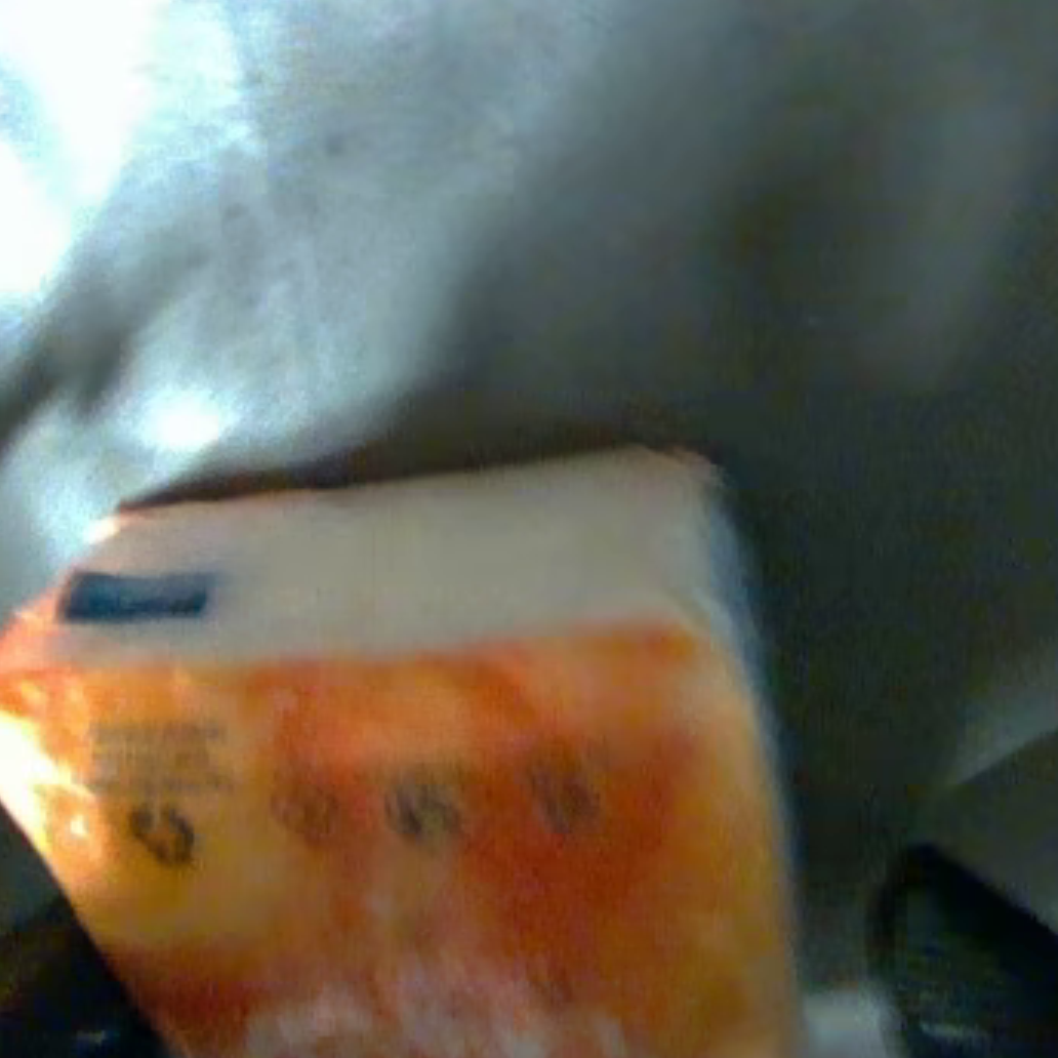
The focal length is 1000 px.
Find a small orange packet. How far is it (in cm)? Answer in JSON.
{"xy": [361, 730], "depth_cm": 6.2}
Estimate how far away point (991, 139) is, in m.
0.064
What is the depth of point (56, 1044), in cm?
8.0
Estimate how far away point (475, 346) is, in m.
0.076
